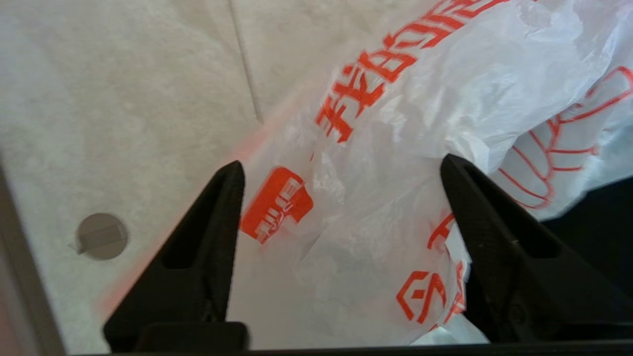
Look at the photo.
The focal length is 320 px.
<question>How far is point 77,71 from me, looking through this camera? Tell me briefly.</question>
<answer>From the lens, point 77,71 is about 37.0 cm away.</answer>
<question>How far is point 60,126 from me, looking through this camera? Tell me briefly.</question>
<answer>From the lens, point 60,126 is about 37.3 cm away.</answer>
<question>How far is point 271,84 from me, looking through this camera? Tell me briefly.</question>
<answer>From the lens, point 271,84 is about 40.6 cm away.</answer>
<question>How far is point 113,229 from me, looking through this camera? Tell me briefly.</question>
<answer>From the lens, point 113,229 is about 40.4 cm away.</answer>
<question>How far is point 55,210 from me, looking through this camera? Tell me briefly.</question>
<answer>From the lens, point 55,210 is about 38.6 cm away.</answer>
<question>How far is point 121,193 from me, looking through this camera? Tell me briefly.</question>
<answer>From the lens, point 121,193 is about 39.6 cm away.</answer>
